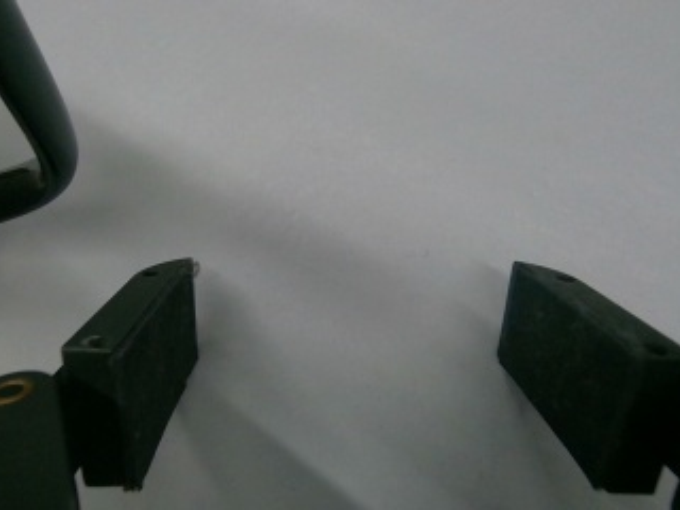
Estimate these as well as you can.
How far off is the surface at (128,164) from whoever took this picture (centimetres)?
I'd say 12.5 centimetres.
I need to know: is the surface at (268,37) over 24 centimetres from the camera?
no
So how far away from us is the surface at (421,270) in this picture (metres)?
I'd estimate 0.115 metres.
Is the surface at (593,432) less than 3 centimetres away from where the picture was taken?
no
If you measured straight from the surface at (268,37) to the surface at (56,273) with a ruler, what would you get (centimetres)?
About 10.3 centimetres.
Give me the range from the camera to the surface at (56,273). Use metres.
Maybe 0.107 metres.
